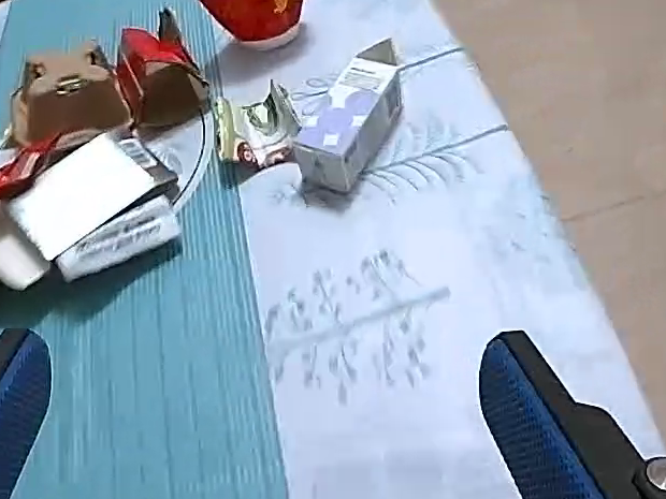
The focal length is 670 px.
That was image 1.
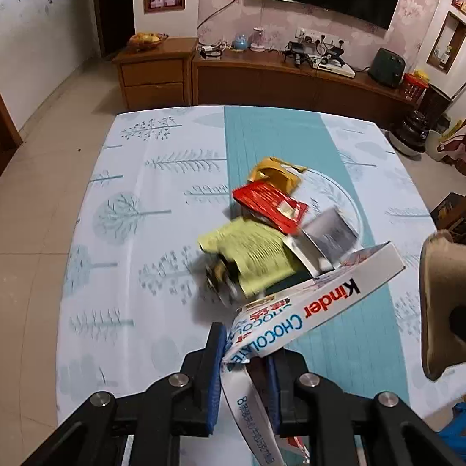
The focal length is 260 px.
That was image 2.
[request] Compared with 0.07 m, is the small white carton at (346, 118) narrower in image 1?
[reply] Yes.
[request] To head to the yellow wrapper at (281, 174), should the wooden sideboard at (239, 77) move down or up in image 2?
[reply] down
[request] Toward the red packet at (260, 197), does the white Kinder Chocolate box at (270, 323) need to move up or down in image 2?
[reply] up
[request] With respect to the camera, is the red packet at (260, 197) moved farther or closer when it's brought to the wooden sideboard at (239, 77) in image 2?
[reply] farther
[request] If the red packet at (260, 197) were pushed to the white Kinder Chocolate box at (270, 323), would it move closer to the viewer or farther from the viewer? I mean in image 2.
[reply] closer
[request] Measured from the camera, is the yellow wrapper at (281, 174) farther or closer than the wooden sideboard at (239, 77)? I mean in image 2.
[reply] closer
